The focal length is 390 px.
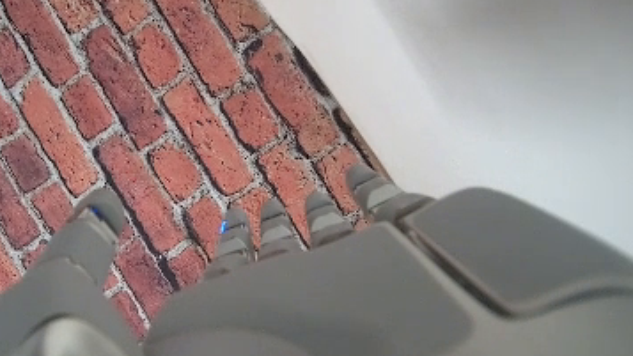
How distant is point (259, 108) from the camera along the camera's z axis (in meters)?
0.591

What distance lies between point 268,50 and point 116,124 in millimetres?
259

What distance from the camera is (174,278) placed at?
1.956 ft

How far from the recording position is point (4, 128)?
534mm

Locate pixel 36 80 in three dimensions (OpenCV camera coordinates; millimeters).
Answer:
(-441, -143, 534)

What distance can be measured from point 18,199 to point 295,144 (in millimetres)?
457

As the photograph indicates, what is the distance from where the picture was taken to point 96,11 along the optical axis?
1.769ft

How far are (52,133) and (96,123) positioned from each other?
77 millimetres

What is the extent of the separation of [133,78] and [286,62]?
0.235 m

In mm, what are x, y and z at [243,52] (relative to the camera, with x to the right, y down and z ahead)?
(-110, -175, 579)

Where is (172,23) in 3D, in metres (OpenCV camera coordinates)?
(-0.217, -0.217, 0.559)

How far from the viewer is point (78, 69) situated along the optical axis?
1.781 feet

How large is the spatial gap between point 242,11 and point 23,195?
44.5cm

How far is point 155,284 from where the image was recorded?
1.946 feet

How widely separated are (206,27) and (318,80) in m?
0.183

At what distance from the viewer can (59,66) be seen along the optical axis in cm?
53.8

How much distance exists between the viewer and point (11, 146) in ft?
1.768

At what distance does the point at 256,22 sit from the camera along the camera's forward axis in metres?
0.578
